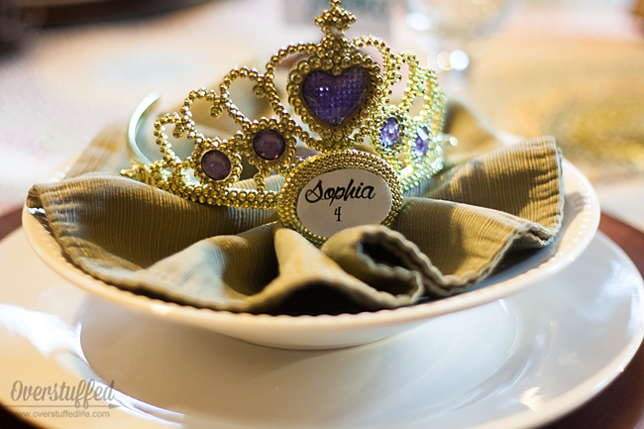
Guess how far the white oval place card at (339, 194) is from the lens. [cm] 34.7 cm
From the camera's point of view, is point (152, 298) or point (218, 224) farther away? point (218, 224)
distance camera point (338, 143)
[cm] 35.0 cm
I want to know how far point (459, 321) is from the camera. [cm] 34.9 cm
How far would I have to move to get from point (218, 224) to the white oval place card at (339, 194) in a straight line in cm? 5.1 cm
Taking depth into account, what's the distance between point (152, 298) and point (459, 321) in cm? 12.8 cm
